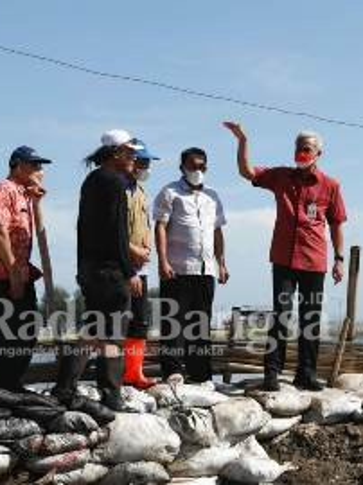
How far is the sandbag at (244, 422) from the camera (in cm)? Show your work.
Edges: (212, 417), (270, 417)
Real size ≈ 36.3 cm
Size in the image = 270 − 212 = 58 px
Focal length ≈ 1040 px
Distance = focal length × real size ÷ size in the image = 1040 × 36.3 ÷ 58 = 650.9 cm
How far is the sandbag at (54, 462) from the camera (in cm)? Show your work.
Edges: (25, 468), (91, 456)
Real size ≈ 36.6 cm
Size in the image = √((91 − 25)² + (468 − 456)²) = 67 px
Distance = focal length × real size ÷ size in the image = 1040 × 36.6 ÷ 67 = 568.1 cm
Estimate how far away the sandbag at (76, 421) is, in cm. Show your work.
Edges: (45, 425), (99, 426)
Real size ≈ 30.4 cm
Size in the image = √((99 − 45)² + (426 − 425)²) = 54 px
Distance = focal length × real size ÷ size in the image = 1040 × 30.4 ÷ 54 = 585.5 cm
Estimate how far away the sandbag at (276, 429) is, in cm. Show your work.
Edges: (256, 437), (301, 416)
Real size ≈ 31.9 cm
Size in the image = √((301 − 256)² + (437 − 416)²) = 50 px
Distance = focal length × real size ÷ size in the image = 1040 × 31.9 ÷ 50 = 663.5 cm
